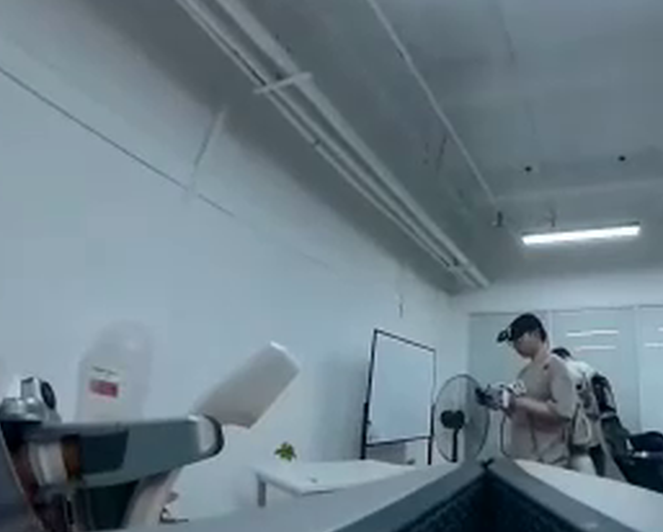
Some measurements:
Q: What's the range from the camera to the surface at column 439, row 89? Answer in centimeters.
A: I'd estimate 309.1 cm.
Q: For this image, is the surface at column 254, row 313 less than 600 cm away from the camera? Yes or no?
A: yes
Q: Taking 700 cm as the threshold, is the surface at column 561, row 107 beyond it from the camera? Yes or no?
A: no
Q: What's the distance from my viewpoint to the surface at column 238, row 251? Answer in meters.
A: I'd say 2.651 m.
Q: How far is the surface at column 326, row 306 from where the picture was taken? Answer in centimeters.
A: Maybe 320.9 cm.
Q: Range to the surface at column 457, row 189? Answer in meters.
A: That's 4.092 m.
